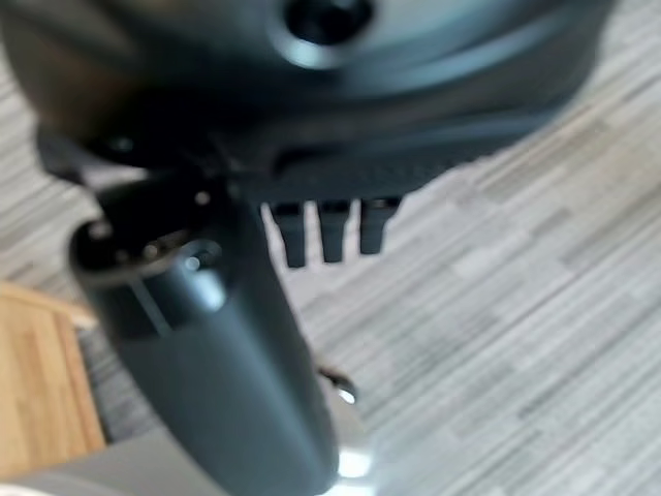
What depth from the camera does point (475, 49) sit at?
4.3 centimetres

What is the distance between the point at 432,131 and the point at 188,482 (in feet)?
0.52

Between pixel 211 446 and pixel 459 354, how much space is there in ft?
1.76

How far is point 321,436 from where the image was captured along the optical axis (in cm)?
10.1

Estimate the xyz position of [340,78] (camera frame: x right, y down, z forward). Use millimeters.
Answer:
(1, -26, 45)

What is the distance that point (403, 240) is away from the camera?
598 mm

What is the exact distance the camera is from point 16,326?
420 mm

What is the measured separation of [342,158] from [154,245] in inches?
1.61

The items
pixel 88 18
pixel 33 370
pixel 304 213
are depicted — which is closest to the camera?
pixel 88 18

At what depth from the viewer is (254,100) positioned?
0.158ft

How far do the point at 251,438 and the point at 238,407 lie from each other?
1.3 cm

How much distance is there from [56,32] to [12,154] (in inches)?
42.54

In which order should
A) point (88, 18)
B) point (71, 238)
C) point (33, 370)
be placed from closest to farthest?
point (88, 18)
point (71, 238)
point (33, 370)

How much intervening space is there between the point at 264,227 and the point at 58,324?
0.58m

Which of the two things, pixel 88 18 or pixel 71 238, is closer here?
pixel 88 18

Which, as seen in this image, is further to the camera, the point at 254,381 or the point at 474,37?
the point at 254,381

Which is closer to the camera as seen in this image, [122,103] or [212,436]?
[122,103]

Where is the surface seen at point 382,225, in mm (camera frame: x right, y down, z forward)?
(22, -14, 133)

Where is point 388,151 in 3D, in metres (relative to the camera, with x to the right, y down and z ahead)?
(0.010, -0.019, 0.055)

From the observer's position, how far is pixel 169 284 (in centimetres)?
6.0

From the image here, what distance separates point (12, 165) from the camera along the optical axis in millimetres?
760

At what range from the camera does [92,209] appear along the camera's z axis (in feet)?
2.24

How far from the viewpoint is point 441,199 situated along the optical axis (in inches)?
24.15
